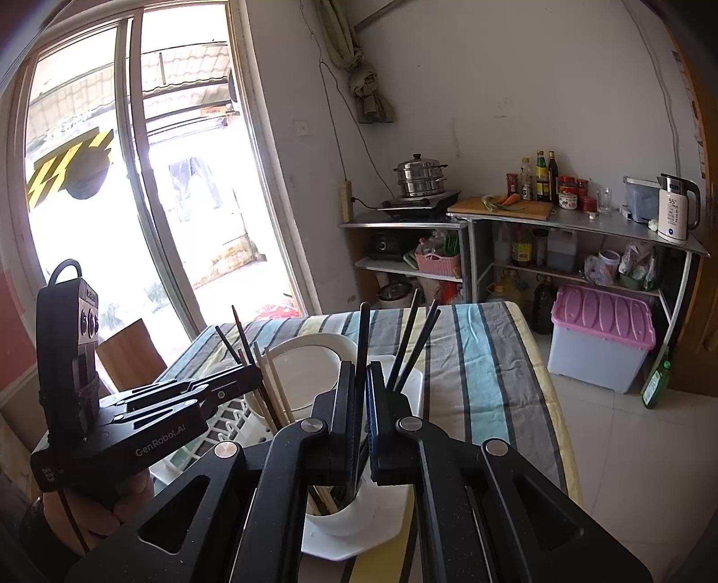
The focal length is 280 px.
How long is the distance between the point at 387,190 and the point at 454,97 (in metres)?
0.778

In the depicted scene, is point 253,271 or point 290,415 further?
point 253,271

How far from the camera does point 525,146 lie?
1059mm

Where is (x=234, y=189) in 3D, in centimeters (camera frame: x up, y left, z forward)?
(129.3, 142.1, 280.9)

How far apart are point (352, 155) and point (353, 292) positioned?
2.799 feet

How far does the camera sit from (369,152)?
155.5 centimetres

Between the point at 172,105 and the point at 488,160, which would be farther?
the point at 172,105

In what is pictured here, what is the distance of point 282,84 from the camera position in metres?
1.077

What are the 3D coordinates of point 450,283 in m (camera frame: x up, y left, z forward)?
(0.098, -0.526, 1.488)

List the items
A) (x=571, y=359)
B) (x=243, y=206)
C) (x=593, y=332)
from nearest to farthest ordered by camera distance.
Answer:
(x=593, y=332) → (x=571, y=359) → (x=243, y=206)

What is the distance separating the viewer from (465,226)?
1.061 m

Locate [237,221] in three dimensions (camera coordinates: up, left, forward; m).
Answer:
(0.956, 1.427, 3.004)

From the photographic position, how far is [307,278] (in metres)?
1.536

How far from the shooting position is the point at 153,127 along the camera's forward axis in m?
1.840

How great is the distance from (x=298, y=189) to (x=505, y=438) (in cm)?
137.5

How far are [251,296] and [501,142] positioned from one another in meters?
2.531

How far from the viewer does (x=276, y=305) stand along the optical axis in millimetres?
2342

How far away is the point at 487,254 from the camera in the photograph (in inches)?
50.19

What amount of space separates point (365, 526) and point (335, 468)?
0.682 ft

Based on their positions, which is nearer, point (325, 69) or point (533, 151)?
point (533, 151)

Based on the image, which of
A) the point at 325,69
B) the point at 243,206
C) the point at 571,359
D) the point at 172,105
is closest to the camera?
the point at 571,359

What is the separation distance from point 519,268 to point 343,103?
4.480 ft

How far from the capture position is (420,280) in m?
1.654
